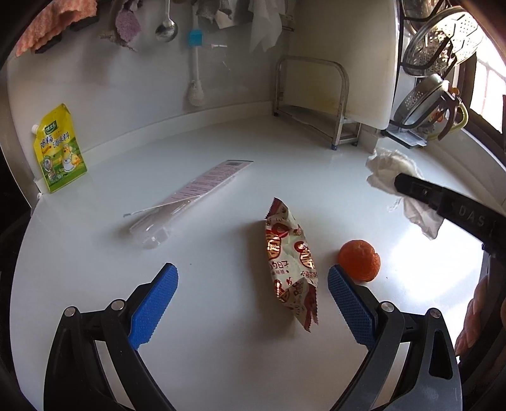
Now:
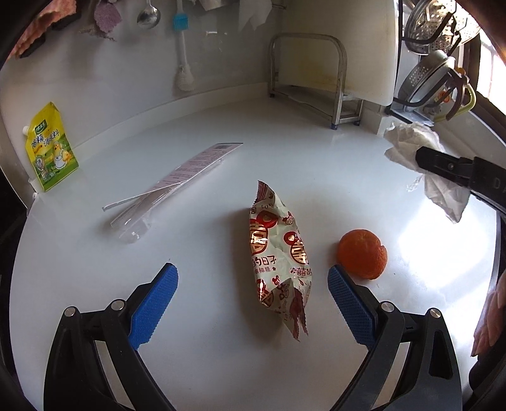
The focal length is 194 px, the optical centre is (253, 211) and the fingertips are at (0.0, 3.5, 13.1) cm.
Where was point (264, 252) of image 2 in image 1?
[278, 258]
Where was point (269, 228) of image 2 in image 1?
[282, 238]
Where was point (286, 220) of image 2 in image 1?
[296, 231]
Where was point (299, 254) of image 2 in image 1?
[307, 259]
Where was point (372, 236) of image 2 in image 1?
[367, 245]
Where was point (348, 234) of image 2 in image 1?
[347, 244]
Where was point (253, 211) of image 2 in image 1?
[268, 223]
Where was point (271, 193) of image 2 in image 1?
[283, 208]
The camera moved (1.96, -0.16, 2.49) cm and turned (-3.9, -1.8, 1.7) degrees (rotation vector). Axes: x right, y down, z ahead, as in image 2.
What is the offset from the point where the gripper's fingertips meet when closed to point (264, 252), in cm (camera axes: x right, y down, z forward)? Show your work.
Same point in image 1: (278, 258)
Lens distortion: small
Corrected for the turn = (278, 258) rotated by (3.9, 1.8, -1.7) degrees = (285, 244)
Shift in x = 285 − 264 = 21 px
Pixels from centre = 285 − 253 = 32 px
Depth = (focal length × move right − pixels from centre × move ahead) ÷ shift = (194 × 1.96 − 32 × 2.49) ÷ 21 = (380.24 − 79.68) ÷ 21 = 300.56 ÷ 21 = 14.3 cm
Right of the camera = (x − centre x) × depth ÷ focal length = (264 − 253) × 14.3 ÷ 194 = 0.8 cm
Down from the camera = (y − centre y) × depth ÷ focal length = (252 − 211) × 14.3 ÷ 194 = 3.0 cm
Offset = (right, down, depth) − fingertips = (0.8, 3.0, 14.3) − (0.0, 3.5, 13.1) = (0.8, -0.5, 1.2) cm
If I closed now, would that point be between the fingertips? maybe
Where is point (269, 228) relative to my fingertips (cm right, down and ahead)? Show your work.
Same point in image 1: (282, 238)
Lens distortion: small
Corrected for the turn = (282, 238) rotated by (3.9, 1.8, -1.7) degrees = (289, 224)
Shift in x = 289 − 269 = 20 px
Pixels from centre = 289 − 253 = 36 px
Depth = (focal length × move right − pixels from centre × move ahead) ÷ shift = (194 × 1.96 − 36 × 2.49) ÷ 20 = (380.24 − 89.64) ÷ 20 = 290.6 ÷ 20 = 14.5 cm
Right of the camera = (x − centre x) × depth ÷ focal length = (269 − 253) × 14.5 ÷ 194 = 1.2 cm
Down from the camera = (y − centre y) × depth ÷ focal length = (228 − 211) × 14.5 ÷ 194 = 1.3 cm
Offset = (right, down, depth) − fingertips = (1.2, 1.3, 14.5) − (0.0, 3.5, 13.1) = (1.2, -2.2, 1.4) cm
If I closed now, would that point be between the fingertips? no
